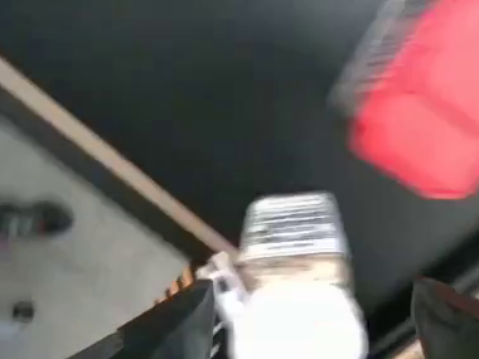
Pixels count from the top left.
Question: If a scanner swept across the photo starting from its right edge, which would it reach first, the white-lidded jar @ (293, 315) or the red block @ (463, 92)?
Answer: the red block

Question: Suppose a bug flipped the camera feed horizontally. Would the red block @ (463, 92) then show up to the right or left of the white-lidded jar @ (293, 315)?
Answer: left

